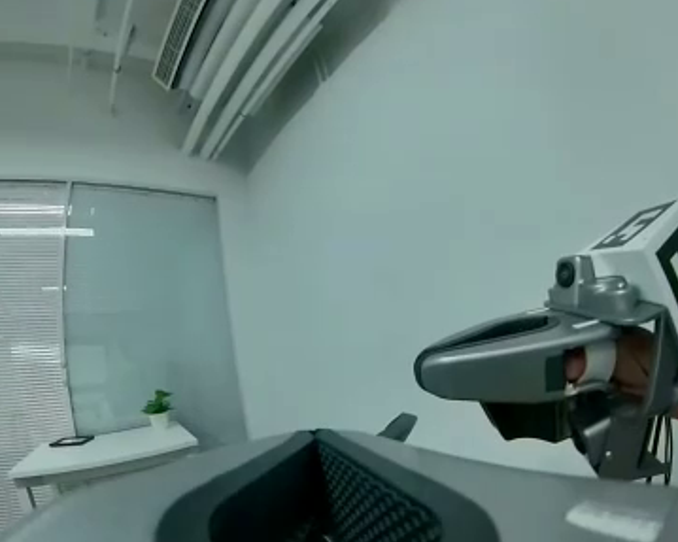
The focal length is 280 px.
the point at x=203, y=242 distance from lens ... 2.11 m
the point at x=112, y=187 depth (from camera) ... 1.72 m
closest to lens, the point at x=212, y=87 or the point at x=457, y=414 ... The point at x=457, y=414
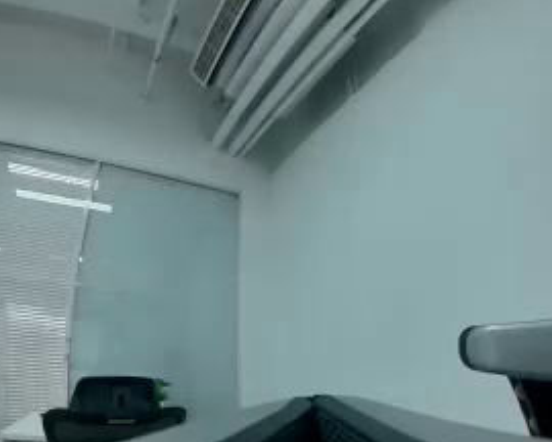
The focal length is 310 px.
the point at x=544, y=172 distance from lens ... 0.93 m
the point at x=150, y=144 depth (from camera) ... 2.49 m
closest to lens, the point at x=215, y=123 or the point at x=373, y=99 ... The point at x=373, y=99
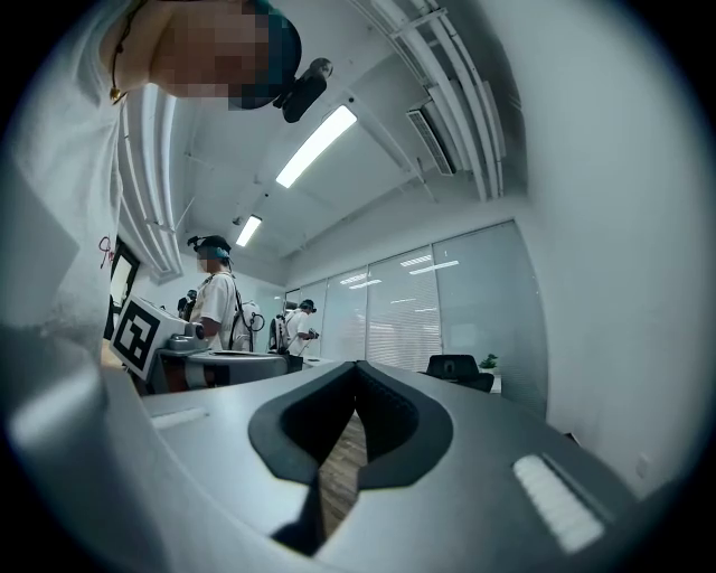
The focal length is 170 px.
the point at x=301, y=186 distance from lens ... 2.80 m
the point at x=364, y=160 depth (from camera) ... 2.32 m
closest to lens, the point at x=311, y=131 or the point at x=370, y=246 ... The point at x=311, y=131
